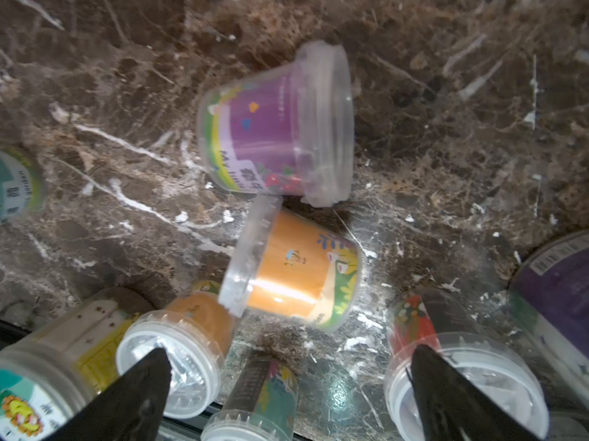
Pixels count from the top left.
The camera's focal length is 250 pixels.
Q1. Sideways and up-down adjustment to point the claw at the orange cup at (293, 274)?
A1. 1 mm right / 9 mm up

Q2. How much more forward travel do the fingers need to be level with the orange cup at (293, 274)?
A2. 37 mm

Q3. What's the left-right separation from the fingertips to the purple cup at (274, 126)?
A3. 8 mm left

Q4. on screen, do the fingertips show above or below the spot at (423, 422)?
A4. above

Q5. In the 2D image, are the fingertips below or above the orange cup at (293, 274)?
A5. below

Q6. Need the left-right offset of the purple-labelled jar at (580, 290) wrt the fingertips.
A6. 142 mm right

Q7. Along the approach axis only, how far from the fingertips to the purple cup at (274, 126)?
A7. 47 mm

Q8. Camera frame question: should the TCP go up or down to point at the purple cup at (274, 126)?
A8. up

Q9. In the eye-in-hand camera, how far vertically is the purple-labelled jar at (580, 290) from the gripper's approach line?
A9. 4 mm up

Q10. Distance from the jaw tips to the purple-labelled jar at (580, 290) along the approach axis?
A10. 33 mm

